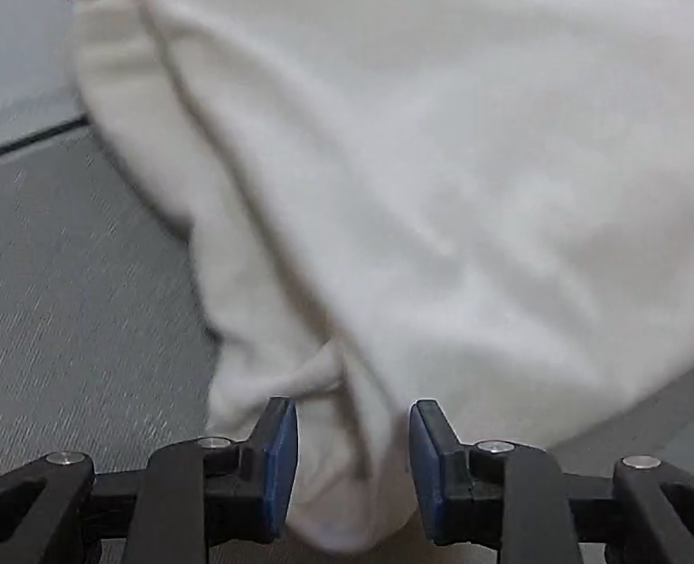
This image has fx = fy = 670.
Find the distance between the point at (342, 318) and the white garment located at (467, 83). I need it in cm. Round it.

My estimate is 9 cm.

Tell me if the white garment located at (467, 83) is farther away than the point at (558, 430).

yep

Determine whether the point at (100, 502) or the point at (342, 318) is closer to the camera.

The point at (100, 502), by the look of it.

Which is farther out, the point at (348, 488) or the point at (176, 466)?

The point at (348, 488).

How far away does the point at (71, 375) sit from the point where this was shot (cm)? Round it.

Roughly 18 cm from the viewpoint.

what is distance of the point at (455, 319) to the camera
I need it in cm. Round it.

Somewhere near 17 cm.

